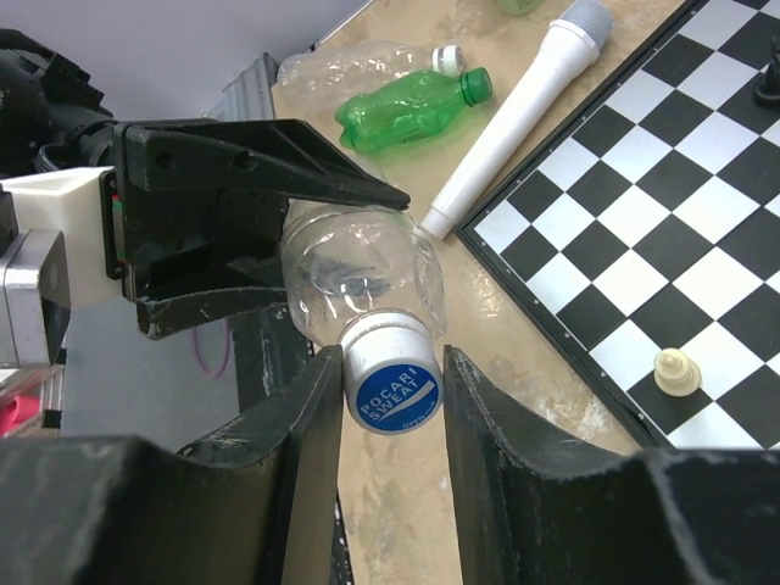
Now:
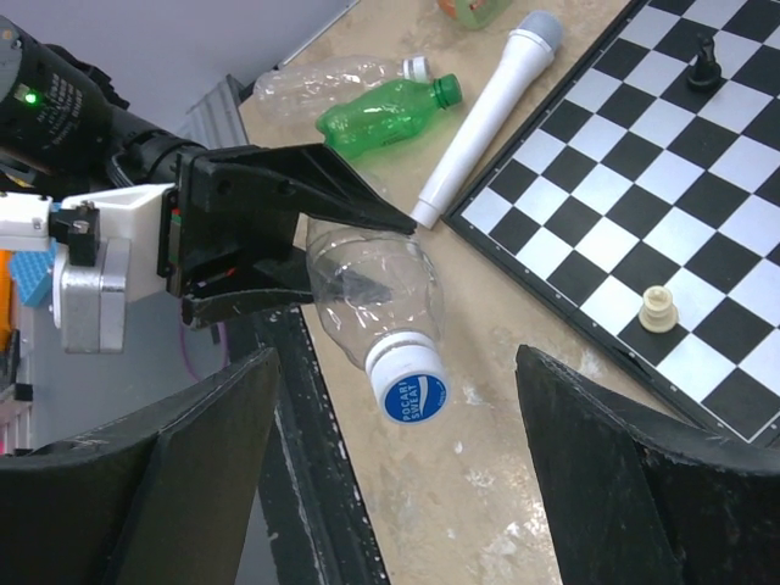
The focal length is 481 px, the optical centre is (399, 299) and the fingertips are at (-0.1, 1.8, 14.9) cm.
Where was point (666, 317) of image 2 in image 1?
[682, 383]
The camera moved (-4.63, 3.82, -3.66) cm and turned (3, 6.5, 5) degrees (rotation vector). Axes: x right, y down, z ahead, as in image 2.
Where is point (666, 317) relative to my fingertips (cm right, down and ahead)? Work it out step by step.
In image 1: (682, 383)
Lens distortion: small
Corrected for the turn = (682, 383) rotated by (-3, -6.5, -5) degrees = (622, 382)
Shift in y = 382 - 317 = 65 px
Pixels from centre = 382 - 299 = 83 px
Depth = (focal length · move down - pixels from centre · move ahead) / shift = (481 · 3.82 - 83 · (-3.66)) / 65 = (1837.42 - (-303.78)) / 65 = 2141.2 / 65 = 32.9 cm
Right of the camera = (x - centre x) · depth / focal length = (666 - 399) · 32.9 / 481 = 18.3 cm
Down from the camera = (y - centre y) · depth / focal length = (317 - 299) · 32.9 / 481 = 1.2 cm
From the fingertips = (right, down, depth) - fingertips = (18.3, 1.2, 32.9) - (-0.1, 1.8, 14.9) = (18.4, -0.6, 18.0) cm
Would the fingertips close on that exact spot? no
